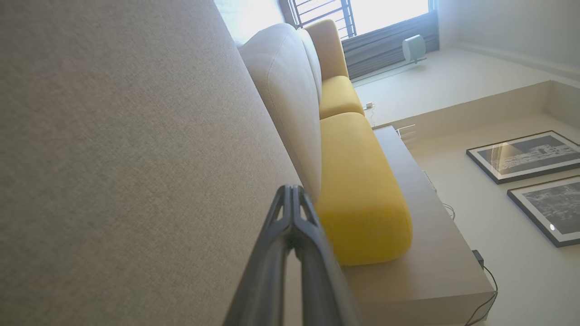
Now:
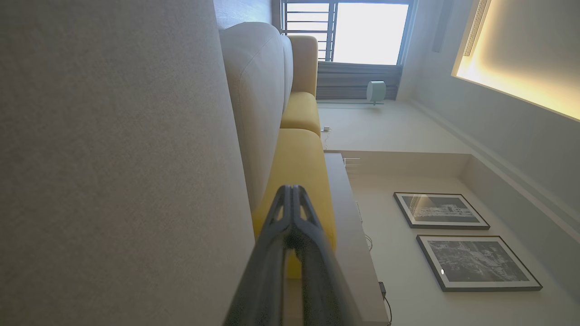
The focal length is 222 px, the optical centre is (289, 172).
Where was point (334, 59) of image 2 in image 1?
[358, 33]
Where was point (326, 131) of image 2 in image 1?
[370, 107]
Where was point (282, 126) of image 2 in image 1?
[321, 116]
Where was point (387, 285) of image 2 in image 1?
[484, 252]
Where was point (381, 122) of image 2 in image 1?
[429, 79]
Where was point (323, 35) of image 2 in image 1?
[339, 13]
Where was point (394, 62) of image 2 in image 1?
[426, 10]
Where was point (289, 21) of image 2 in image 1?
[301, 13]
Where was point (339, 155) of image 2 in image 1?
[390, 127]
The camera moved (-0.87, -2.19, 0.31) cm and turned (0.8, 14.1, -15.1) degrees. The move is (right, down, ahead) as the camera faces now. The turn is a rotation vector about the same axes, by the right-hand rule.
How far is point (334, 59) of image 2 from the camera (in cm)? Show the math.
In image 1: (358, 33)
Lens distortion: small
With the camera's turn undone = (358, 33) rotated by (-0.8, -14.1, 15.1) degrees = (332, 60)
Parallax in x = 332 - 334 = -2 px, too small to triangulate
Estimated depth ≈ 362.7 cm
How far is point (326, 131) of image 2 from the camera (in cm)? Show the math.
In image 1: (370, 107)
Lens distortion: small
With the camera's turn undone = (370, 107) rotated by (-0.8, -14.1, 15.1) degrees = (325, 129)
Parallax in y = 129 - 131 = -2 px, too small to triangulate
Estimated depth ≈ 257.2 cm
